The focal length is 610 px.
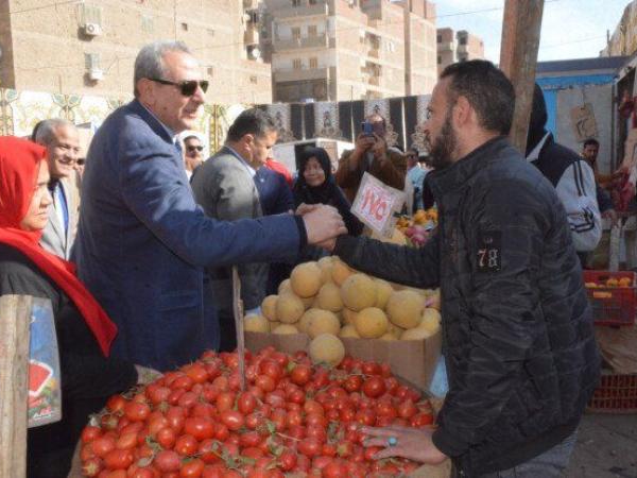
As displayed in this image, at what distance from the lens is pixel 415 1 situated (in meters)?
70.9

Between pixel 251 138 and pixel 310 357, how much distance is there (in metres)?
2.09

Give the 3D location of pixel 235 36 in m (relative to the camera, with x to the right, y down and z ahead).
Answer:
(-6.68, -16.21, 49.07)

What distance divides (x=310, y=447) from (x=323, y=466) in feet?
0.28

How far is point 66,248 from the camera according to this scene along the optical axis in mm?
3737

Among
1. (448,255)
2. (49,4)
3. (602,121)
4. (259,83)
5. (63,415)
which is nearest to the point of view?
(448,255)

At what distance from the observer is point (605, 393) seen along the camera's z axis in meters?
4.58

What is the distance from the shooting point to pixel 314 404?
82.3 inches

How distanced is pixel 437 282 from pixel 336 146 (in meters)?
15.0

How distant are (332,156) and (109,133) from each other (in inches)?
592

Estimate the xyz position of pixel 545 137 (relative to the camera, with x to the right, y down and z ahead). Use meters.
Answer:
(1.41, -0.63, 3.85)

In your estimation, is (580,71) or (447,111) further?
(580,71)

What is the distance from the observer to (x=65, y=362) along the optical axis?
6.46 feet

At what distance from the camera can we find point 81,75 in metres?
37.6

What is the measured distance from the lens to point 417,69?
7143cm

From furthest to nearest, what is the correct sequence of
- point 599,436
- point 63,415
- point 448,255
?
point 599,436, point 63,415, point 448,255

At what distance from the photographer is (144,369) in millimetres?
2237

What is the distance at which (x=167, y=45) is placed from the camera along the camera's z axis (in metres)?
2.35

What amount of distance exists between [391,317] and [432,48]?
76731mm

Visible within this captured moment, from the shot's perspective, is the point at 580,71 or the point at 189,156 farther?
the point at 580,71

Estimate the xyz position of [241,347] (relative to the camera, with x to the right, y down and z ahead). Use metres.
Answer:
(-0.25, 0.36, 2.01)

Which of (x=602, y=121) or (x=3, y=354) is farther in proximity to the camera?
(x=602, y=121)

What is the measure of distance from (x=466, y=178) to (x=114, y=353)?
60.1 inches
